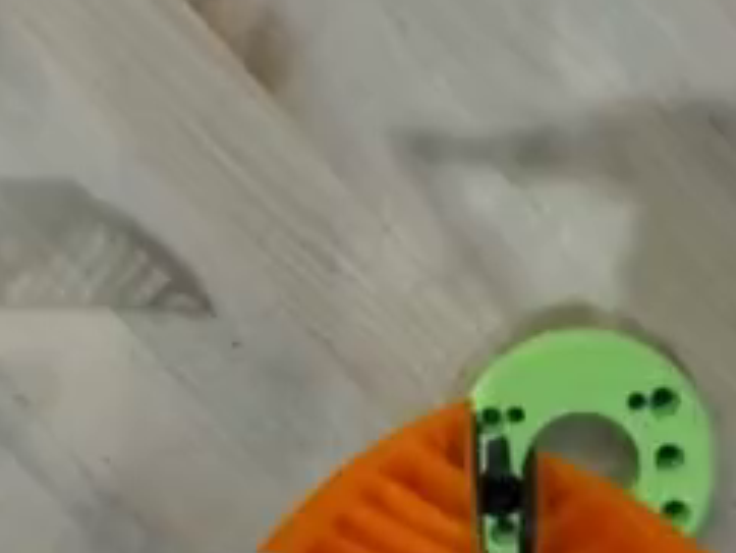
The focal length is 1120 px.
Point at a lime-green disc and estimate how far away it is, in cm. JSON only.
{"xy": [578, 371], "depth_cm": 36.4}
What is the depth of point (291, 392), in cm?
38.9
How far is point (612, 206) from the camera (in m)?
0.372
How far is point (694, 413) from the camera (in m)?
0.366
